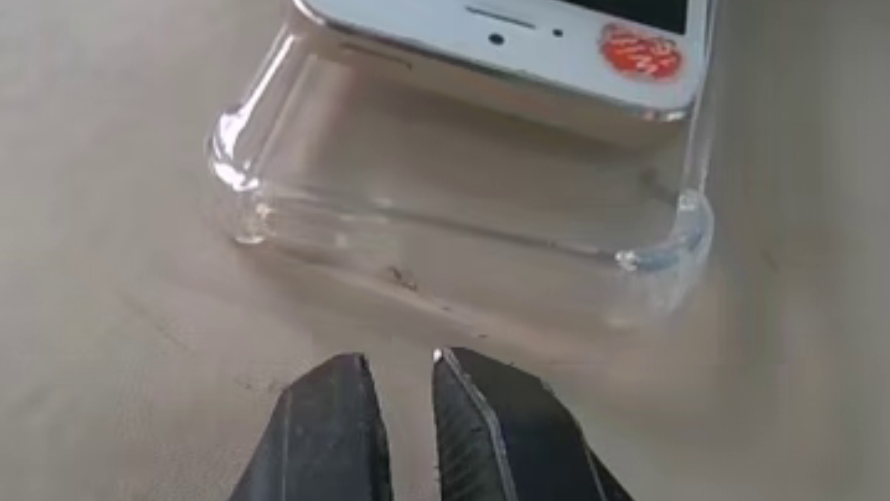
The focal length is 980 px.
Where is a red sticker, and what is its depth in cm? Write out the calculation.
Location: (650, 58)
Opposite edges: (600, 43), (681, 66)
Apparent size = sqrt((681 - 600)^2 + (66 - 43)^2) = 84 px
Real size: about 1.0 cm
Depth = focal length * real size / apparent size = 980 * 1.0 / 84 = 11.7 cm
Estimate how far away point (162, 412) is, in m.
0.10
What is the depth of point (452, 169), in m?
0.13
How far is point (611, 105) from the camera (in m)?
0.12
